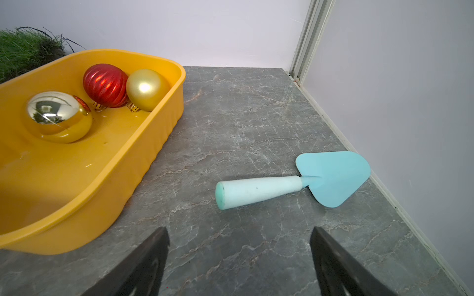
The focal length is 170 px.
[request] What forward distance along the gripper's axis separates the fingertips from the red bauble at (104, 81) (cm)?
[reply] Around 18.3 cm
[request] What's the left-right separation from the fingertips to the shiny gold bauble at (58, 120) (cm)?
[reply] Left: 20.2 cm
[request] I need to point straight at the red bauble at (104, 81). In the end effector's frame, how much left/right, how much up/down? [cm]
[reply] Left: 19.2 cm; up: 5.6 cm
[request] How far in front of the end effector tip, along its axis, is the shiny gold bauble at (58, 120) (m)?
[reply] Around 0.111 m
